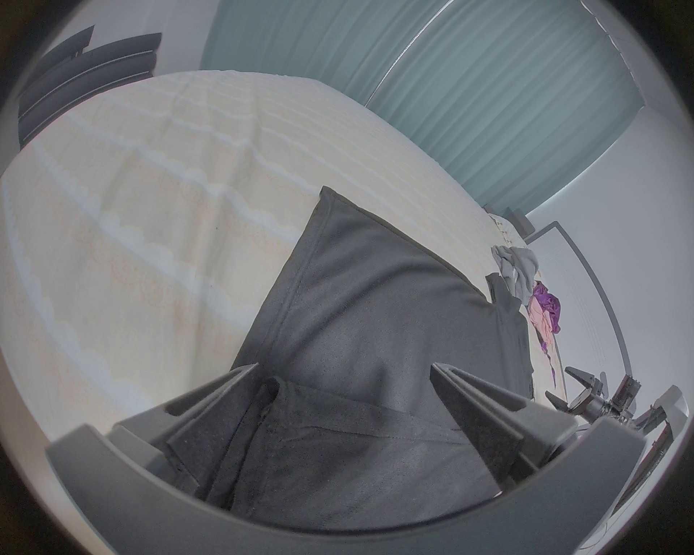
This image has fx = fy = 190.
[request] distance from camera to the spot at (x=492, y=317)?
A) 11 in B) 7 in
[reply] A
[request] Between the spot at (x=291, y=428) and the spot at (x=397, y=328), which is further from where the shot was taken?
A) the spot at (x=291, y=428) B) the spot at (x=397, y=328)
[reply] B
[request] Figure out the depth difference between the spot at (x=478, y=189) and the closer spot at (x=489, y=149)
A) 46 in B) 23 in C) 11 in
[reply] C
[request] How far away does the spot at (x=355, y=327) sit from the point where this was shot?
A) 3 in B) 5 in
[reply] B
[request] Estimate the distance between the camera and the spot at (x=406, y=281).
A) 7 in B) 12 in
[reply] A
